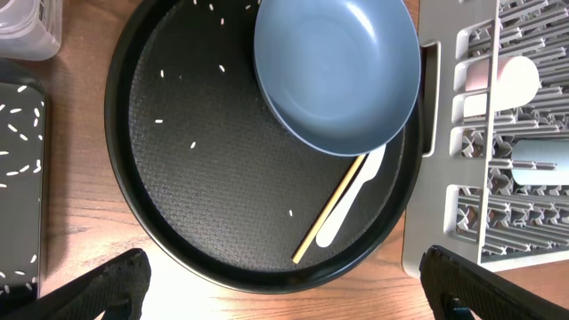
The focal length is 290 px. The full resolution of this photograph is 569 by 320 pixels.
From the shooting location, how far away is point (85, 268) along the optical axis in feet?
0.808

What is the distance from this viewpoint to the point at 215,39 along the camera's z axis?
282 mm

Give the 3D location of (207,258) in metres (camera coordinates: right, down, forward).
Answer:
(-0.075, 0.097, 0.284)

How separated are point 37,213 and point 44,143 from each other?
5.6 centimetres

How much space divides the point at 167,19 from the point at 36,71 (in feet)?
0.370

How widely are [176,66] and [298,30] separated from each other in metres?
0.137

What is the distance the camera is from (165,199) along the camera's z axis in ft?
0.877

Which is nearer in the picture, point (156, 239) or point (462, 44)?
point (156, 239)

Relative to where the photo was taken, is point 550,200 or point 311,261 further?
point 550,200

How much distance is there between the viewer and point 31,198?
225 mm

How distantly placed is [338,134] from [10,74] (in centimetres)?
29.5

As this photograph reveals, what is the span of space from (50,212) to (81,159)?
0.158 feet

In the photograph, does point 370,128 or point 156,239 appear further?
point 370,128

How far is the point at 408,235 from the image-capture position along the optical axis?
0.394m

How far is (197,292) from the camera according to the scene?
286mm

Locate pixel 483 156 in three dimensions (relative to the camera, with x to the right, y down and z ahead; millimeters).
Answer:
(219, -4, 314)

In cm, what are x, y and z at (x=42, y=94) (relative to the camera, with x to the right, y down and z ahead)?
(-19.1, -5.2, 22.6)

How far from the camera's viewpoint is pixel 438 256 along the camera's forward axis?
86 mm

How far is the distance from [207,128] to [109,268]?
0.217m

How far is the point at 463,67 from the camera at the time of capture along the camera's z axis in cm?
34.4

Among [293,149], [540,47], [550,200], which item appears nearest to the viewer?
[293,149]

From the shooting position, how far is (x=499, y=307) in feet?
0.206

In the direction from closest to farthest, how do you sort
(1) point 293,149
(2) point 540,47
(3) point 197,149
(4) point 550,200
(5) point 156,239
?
1. (5) point 156,239
2. (3) point 197,149
3. (1) point 293,149
4. (2) point 540,47
5. (4) point 550,200
